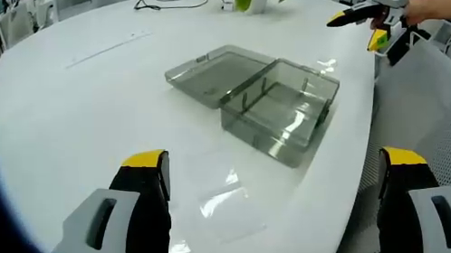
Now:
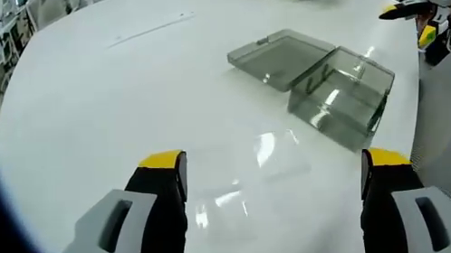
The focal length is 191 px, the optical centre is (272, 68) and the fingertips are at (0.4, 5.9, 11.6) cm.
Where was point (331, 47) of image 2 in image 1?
[270, 60]
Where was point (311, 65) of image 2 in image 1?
[245, 80]
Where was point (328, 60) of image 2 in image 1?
[266, 74]
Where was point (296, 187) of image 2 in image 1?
[231, 205]
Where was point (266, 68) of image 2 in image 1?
[200, 86]
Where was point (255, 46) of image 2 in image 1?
[194, 64]
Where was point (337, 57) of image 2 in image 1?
[277, 69]
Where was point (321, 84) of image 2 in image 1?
[260, 98]
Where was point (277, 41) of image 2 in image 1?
[218, 57]
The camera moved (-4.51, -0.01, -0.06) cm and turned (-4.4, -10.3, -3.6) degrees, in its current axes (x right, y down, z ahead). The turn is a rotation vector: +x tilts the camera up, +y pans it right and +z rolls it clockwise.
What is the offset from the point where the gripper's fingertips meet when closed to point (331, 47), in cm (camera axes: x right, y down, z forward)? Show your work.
In image 1: (270, 60)
Lens distortion: too large to triangulate
Estimated depth ~ 34.0 cm
Right of the camera ~ 10.9 cm
Down from the camera ~ -3.9 cm
Offset = (right, down, depth) - fingertips = (10.9, -3.9, 34.0) - (0.4, 5.9, 11.6) = (10.5, -9.8, 22.4) cm
Between the fingers? no
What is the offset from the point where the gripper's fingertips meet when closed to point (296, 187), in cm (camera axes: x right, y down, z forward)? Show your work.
In image 1: (231, 205)
Lens distortion: too large to triangulate
Estimated depth ~ 16.5 cm
Right of the camera ~ 2.5 cm
Down from the camera ~ 12.1 cm
Offset = (right, down, depth) - fingertips = (2.5, 12.1, 16.5) - (0.4, 5.9, 11.6) = (2.1, 6.2, 4.9) cm
Between the fingers? no
